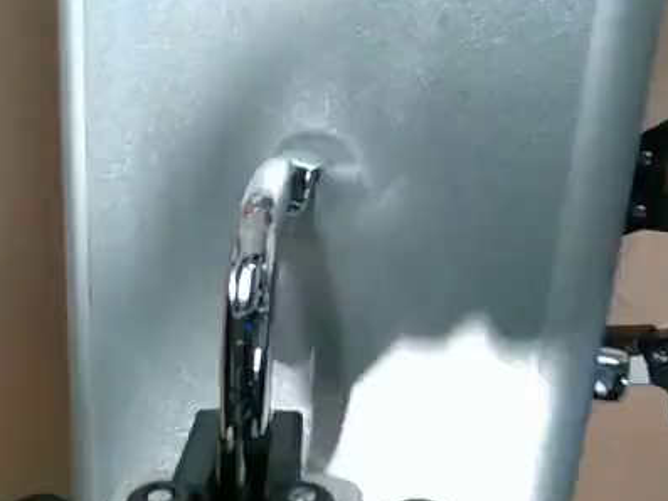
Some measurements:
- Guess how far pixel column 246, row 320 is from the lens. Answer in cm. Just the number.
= 12.4
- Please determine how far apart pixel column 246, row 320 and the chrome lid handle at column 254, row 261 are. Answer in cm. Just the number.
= 1.1
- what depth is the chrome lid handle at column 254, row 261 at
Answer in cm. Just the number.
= 12.5
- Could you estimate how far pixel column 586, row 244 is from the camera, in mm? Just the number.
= 147
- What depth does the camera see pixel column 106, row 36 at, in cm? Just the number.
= 15.2
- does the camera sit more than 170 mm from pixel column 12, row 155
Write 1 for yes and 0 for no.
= 1
